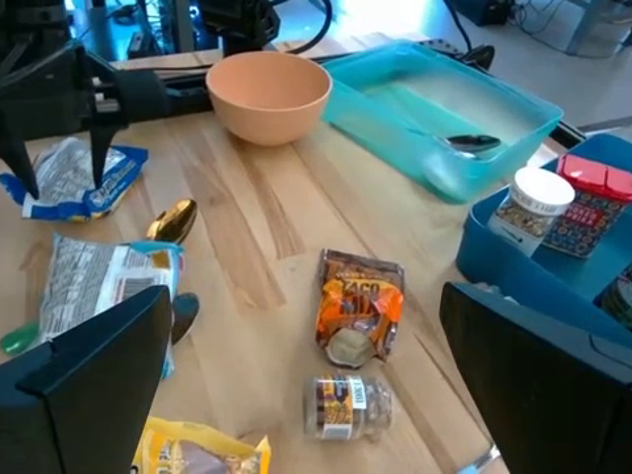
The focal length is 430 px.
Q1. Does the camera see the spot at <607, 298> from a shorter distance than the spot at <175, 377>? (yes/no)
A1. no

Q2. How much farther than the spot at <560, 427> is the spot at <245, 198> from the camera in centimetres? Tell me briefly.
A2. 39.0 centimeters more distance.

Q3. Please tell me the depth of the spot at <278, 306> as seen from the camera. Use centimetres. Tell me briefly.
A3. About 37.3 centimeters from the camera.

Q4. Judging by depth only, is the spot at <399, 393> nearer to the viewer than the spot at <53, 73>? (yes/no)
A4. no

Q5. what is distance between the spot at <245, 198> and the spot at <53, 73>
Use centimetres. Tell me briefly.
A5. ~23.5 centimeters

